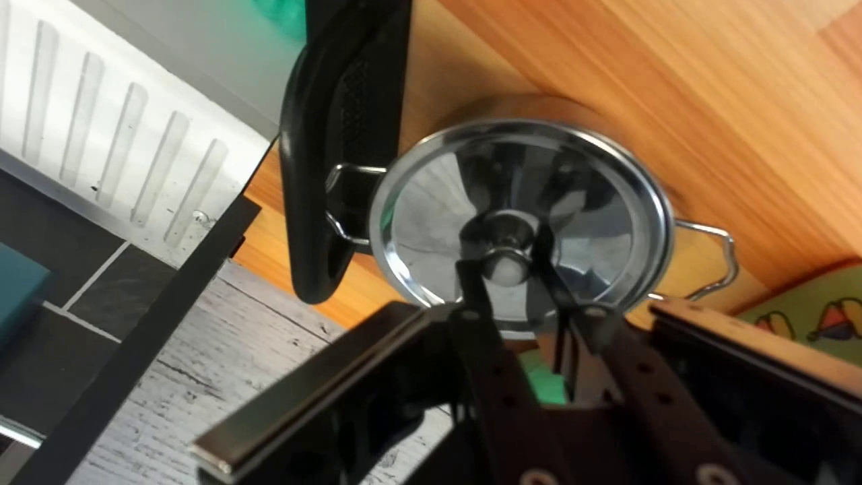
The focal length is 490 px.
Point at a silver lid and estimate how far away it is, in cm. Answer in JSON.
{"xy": [498, 176], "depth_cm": 16.3}
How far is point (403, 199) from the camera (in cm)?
17.8
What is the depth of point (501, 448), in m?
0.074
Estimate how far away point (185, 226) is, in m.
0.251
